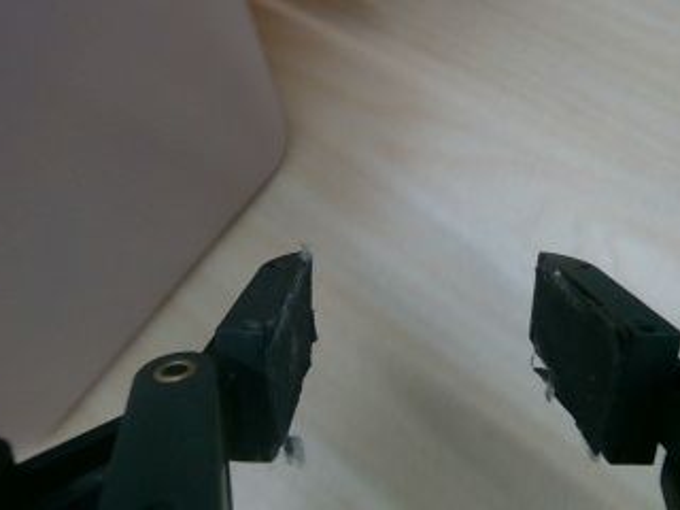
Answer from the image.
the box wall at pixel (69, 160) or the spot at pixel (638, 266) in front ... the box wall at pixel (69, 160)
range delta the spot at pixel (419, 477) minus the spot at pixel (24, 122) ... 4.3 centimeters
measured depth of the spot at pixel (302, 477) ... 14.0 centimeters
